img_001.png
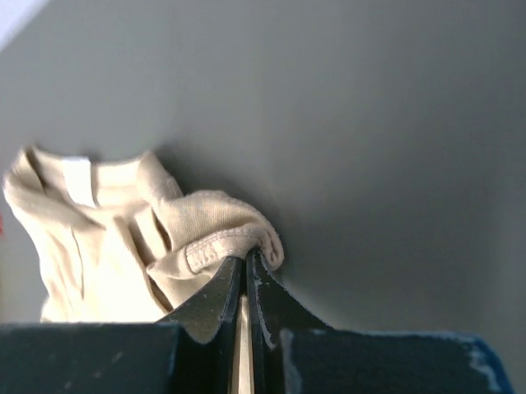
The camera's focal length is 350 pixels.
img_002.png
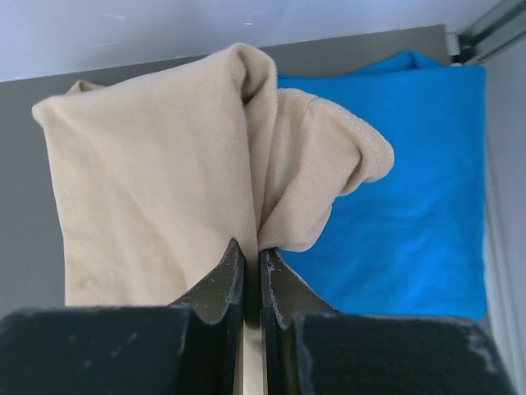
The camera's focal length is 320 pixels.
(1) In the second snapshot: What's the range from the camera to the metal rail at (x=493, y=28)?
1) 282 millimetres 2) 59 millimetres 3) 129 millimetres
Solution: 1) 282 millimetres
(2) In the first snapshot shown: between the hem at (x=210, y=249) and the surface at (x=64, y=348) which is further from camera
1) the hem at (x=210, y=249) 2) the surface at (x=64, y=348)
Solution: 1) the hem at (x=210, y=249)
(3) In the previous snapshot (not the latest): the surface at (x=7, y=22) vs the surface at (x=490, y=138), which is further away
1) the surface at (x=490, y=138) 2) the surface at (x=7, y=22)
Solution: 2) the surface at (x=7, y=22)
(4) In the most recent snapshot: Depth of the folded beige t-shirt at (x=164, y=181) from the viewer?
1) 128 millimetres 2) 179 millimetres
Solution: 2) 179 millimetres
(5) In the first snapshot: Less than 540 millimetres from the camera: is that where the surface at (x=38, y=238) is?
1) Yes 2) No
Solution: 1) Yes
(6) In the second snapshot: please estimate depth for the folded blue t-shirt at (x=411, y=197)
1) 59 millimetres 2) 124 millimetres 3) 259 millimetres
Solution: 3) 259 millimetres
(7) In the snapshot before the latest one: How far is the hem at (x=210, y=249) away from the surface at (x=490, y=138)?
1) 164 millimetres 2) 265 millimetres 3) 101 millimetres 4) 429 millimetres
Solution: 3) 101 millimetres
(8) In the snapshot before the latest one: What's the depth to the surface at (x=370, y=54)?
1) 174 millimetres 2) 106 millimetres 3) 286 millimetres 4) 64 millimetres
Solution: 2) 106 millimetres
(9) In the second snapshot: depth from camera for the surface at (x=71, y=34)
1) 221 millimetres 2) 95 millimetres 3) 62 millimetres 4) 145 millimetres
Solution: 1) 221 millimetres
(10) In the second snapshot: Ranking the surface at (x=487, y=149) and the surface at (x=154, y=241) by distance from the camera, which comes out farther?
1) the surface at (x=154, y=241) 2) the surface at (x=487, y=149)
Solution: 2) the surface at (x=487, y=149)
